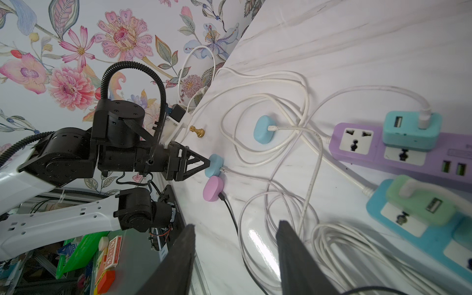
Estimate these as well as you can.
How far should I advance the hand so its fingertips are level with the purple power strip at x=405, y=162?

Something like 4.0 in.

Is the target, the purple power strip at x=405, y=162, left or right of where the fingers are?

My answer: right.

